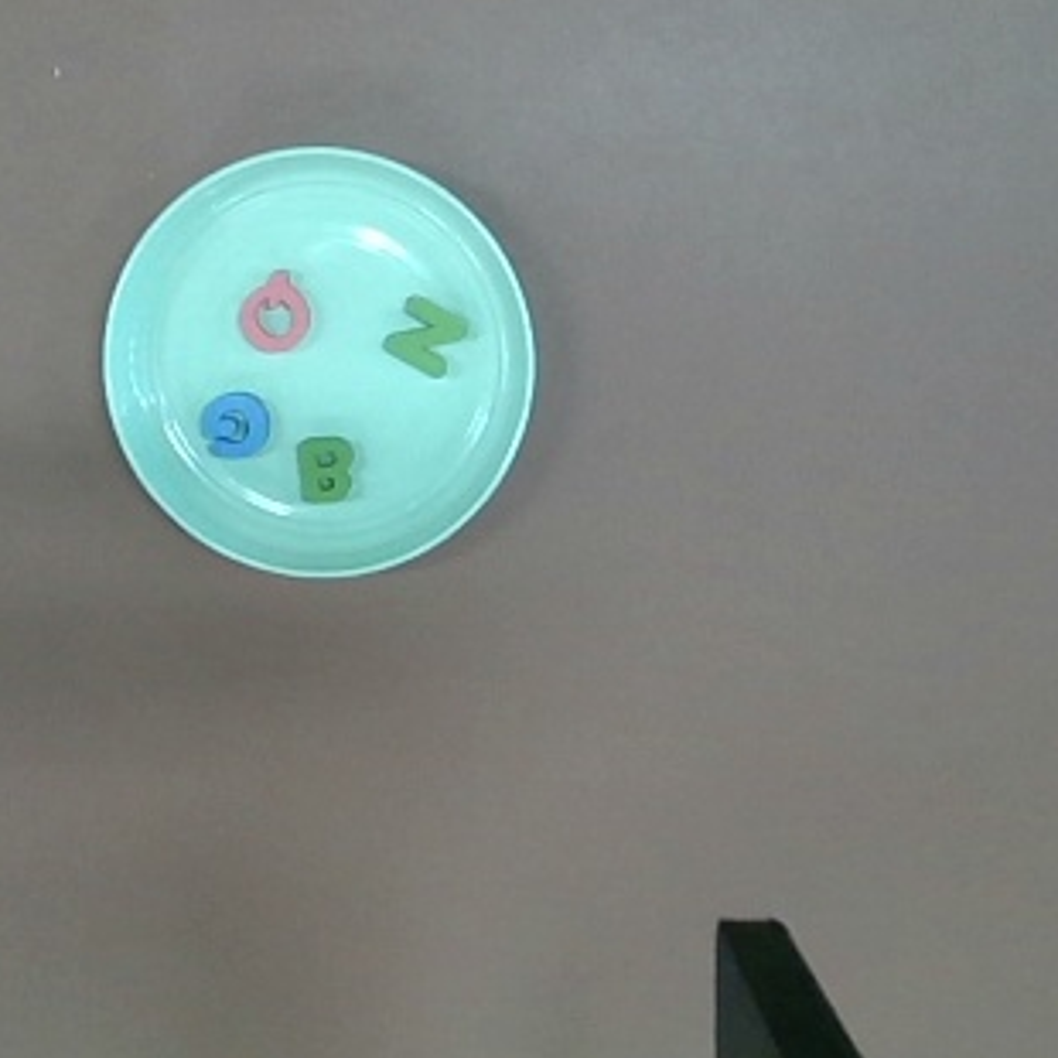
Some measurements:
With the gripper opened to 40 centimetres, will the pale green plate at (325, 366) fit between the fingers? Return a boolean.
True
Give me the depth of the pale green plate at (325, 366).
It's roughly 63.1 centimetres from the lens.
